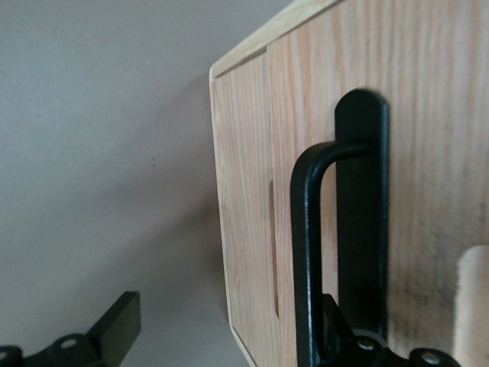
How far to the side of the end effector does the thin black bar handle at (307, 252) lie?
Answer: Around 37 millimeters to the right.
